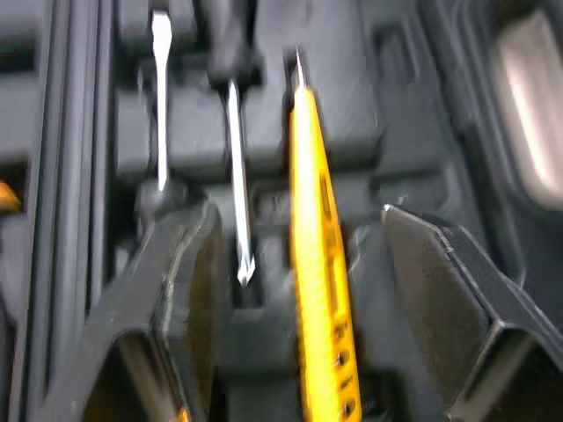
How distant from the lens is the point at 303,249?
0.11m

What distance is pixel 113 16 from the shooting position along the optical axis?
0.13 m

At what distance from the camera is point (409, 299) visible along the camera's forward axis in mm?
94

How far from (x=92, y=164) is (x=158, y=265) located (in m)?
0.07

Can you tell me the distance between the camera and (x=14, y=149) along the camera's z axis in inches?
4.89

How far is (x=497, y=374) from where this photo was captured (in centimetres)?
6.1

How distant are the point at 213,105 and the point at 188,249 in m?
0.07

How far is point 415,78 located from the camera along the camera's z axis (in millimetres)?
129

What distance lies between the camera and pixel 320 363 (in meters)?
0.10

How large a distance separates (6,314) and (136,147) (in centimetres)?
6.8

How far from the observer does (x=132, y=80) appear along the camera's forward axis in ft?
0.43

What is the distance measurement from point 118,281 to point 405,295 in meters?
0.07

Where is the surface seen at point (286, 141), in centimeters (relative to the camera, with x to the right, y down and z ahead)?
(0.2, -2.4, 12.1)

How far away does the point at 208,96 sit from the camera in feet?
0.42

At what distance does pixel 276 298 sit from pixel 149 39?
110 mm

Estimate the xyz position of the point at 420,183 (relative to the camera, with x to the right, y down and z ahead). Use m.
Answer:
(0.049, -0.009, 0.121)

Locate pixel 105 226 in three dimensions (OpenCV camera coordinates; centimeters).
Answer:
(-5.7, 0.6, 11.1)

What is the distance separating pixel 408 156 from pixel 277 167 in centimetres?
4.7
